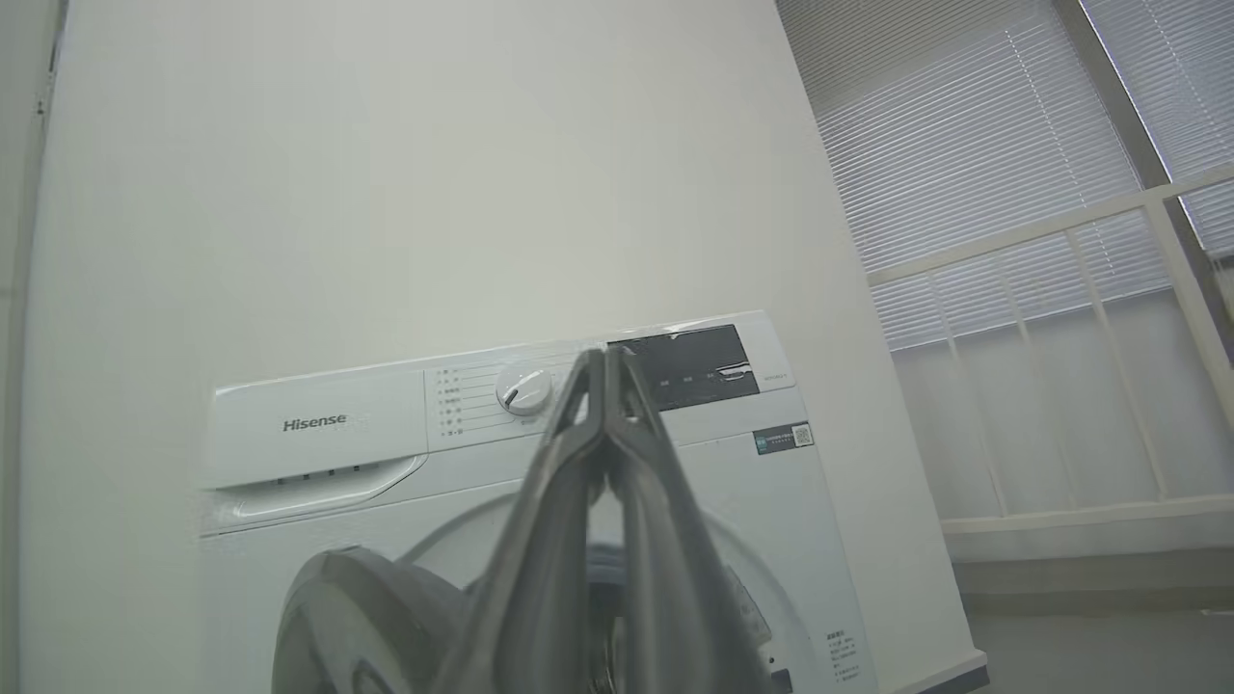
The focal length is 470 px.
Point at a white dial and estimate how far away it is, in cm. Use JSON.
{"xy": [524, 382], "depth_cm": 47.7}
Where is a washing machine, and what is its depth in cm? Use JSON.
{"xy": [366, 466], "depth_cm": 44.1}
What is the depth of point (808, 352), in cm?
118.8
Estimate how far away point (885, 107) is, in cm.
183.7
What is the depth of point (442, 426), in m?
0.46
